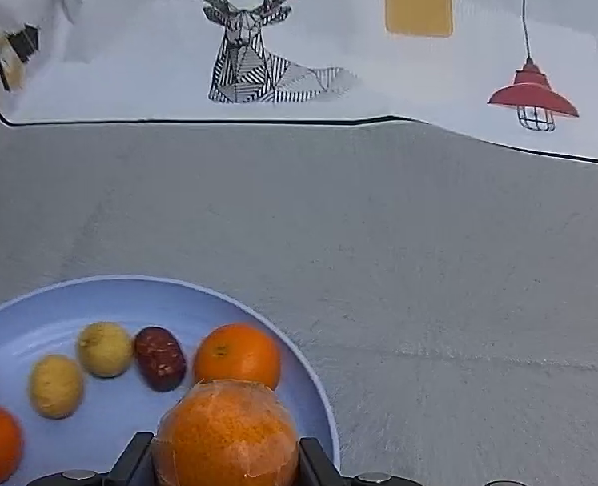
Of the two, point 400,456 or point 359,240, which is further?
point 359,240

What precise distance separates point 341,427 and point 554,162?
276 millimetres

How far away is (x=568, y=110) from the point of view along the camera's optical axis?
0.463 metres

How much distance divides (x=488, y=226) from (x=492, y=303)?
0.214ft

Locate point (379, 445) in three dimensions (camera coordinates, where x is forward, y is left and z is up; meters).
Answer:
(0.244, -0.036, -0.085)

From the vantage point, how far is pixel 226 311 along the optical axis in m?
0.274

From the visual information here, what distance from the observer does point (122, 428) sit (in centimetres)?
24.3

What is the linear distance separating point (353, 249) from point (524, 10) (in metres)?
0.311

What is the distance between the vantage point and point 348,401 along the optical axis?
262 millimetres

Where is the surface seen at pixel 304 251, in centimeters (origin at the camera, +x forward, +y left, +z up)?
(33.9, -0.3, -0.4)

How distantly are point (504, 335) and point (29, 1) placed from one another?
463 mm

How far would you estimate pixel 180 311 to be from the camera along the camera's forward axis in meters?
0.281

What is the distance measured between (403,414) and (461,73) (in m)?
0.327

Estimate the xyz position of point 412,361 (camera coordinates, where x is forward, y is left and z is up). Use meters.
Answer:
(0.280, -0.055, -0.055)

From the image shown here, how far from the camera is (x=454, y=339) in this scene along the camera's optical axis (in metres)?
0.290

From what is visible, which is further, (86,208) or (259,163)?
(259,163)

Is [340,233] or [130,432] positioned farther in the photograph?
[340,233]

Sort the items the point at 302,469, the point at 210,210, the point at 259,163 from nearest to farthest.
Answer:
the point at 302,469 < the point at 210,210 < the point at 259,163

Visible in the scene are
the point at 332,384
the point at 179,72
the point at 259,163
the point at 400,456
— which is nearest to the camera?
the point at 400,456

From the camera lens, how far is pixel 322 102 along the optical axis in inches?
17.97

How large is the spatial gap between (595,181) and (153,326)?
325mm

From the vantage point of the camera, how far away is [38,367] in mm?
245

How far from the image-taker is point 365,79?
0.477 m
